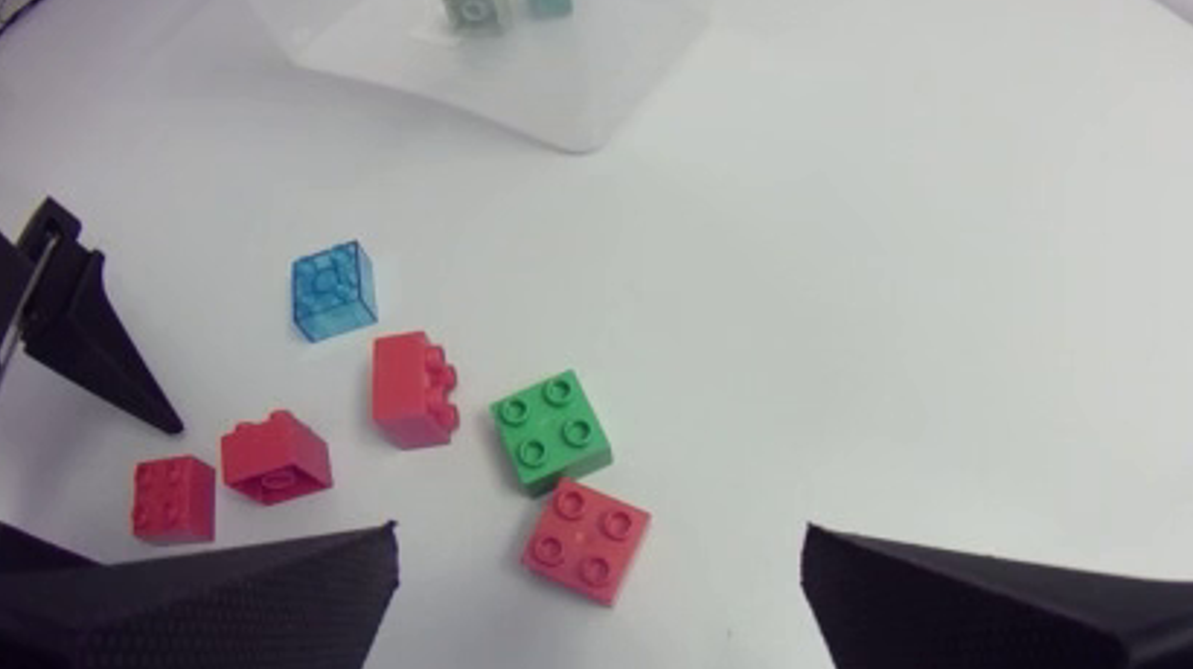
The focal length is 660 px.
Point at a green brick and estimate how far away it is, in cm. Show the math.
Position in the image: (557, 426)
Opposite edges: (504, 454), (594, 414)
Size in the image = sqrt((594 - 504)^2 + (454 - 414)^2) = 98 px
Physical size: about 3.3 cm
Depth = focal length * physical size / size in the image = 660 * 3.3 / 98 = 22.2 cm
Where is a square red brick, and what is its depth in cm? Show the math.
Position in the image: (583, 539)
Opposite edges: (536, 519), (629, 561)
Size in the image = sqrt((629 - 536)^2 + (561 - 519)^2) = 102 px
Physical size: about 3.2 cm
Depth = focal length * physical size / size in the image = 660 * 3.2 / 102 = 20.7 cm
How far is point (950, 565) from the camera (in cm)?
6.9
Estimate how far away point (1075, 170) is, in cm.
28.1
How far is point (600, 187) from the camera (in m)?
0.29
